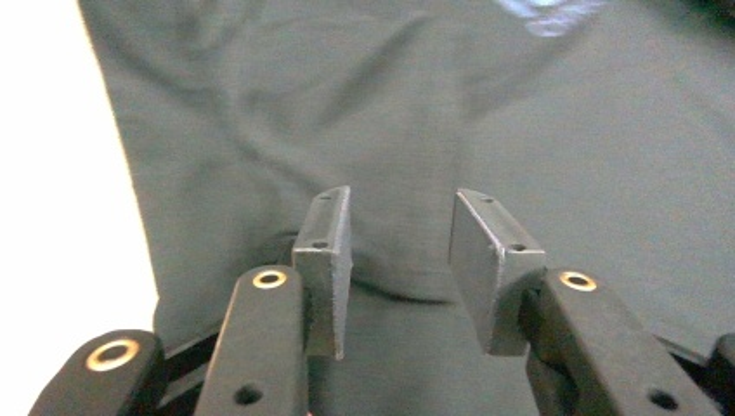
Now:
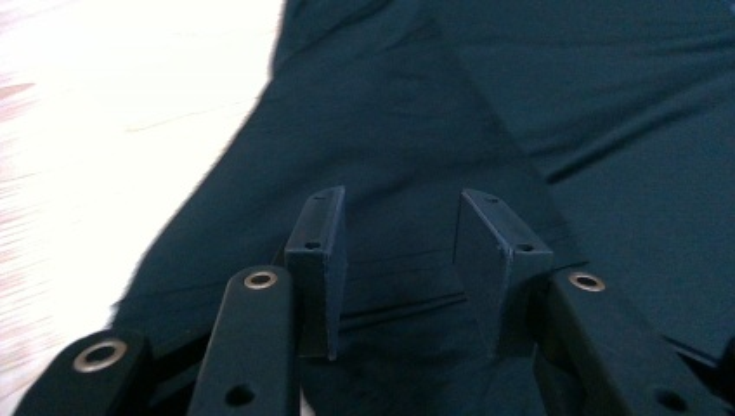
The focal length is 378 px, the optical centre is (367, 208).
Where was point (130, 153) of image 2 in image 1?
out of view
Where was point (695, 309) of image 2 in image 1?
hidden
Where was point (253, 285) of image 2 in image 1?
on the gripper
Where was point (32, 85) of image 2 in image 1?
out of view
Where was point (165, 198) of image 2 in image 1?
out of view
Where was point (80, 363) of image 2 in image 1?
on the gripper
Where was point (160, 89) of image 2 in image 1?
out of view
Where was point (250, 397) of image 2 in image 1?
on the gripper
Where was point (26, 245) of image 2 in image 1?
out of view
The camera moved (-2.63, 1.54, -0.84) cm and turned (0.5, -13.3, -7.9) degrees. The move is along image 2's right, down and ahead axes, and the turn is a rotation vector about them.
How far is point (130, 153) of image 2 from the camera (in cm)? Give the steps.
In image 1: out of view, so can't triangulate
Depth by eye ≈ 17.1 cm
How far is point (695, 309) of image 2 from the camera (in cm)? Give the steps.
In image 1: hidden, so can't triangulate
Depth by eye ≈ 13.7 cm
